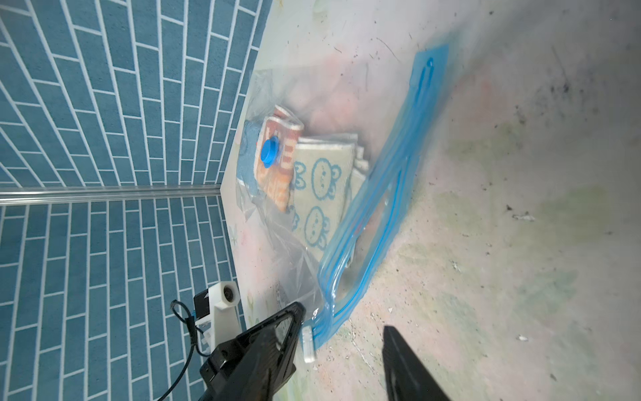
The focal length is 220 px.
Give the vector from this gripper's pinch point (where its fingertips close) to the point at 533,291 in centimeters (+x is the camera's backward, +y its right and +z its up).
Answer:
(-5.4, 13.8, 0.0)

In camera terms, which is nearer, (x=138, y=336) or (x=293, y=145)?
(x=293, y=145)

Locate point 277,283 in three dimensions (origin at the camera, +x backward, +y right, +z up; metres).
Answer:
(-0.494, -0.101, -0.154)

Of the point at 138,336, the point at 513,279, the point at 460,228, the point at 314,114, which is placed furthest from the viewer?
the point at 138,336

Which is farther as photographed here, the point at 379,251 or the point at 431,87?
the point at 379,251

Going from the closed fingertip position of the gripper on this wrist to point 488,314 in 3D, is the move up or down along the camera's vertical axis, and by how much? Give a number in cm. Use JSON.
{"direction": "down", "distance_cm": 2.5}

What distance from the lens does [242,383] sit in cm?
6.5

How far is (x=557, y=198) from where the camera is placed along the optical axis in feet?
0.450

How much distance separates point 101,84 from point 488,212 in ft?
2.305

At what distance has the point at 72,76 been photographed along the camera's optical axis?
0.443 m

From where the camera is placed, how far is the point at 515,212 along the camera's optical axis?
15.4 cm

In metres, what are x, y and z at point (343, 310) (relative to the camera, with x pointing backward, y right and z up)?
(-0.312, 0.027, -0.132)

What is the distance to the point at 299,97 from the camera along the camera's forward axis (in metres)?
0.365

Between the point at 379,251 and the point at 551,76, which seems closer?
the point at 551,76

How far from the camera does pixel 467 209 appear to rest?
0.584 ft

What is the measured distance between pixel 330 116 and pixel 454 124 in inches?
6.59

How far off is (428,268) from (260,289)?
0.495 m

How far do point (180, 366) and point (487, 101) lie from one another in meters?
0.882

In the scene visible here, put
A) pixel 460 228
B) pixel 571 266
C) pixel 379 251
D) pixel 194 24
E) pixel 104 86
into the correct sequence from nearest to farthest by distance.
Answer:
pixel 571 266 < pixel 460 228 < pixel 379 251 < pixel 194 24 < pixel 104 86

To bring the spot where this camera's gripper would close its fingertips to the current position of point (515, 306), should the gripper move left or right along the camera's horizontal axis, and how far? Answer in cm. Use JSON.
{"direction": "right", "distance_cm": 13.3}

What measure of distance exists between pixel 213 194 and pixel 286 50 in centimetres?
68.4

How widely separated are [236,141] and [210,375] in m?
0.582

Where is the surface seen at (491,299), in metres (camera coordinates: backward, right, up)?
(-0.169, 0.126, -0.064)

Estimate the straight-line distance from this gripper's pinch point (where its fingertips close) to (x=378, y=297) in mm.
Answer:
183

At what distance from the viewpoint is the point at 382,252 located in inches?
9.83

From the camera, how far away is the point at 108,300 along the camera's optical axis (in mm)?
635

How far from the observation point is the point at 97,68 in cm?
44.5
